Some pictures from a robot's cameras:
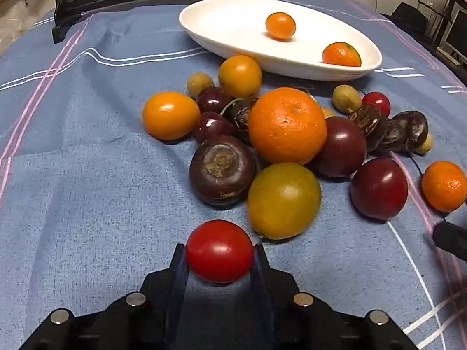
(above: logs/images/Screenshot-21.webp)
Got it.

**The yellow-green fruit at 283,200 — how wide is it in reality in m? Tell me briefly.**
Approximately 0.038 meters.

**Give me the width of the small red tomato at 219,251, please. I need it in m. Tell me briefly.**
Maybe 0.030 meters.

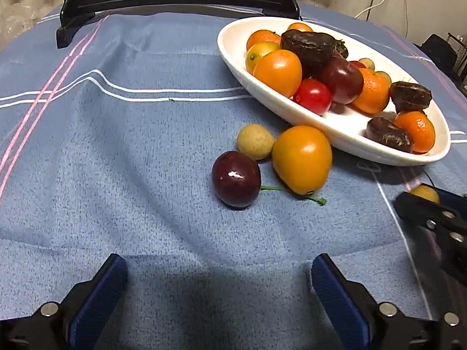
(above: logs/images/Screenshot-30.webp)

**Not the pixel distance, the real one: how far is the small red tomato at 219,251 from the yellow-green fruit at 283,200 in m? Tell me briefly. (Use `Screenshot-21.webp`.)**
Looks like 0.038 meters.

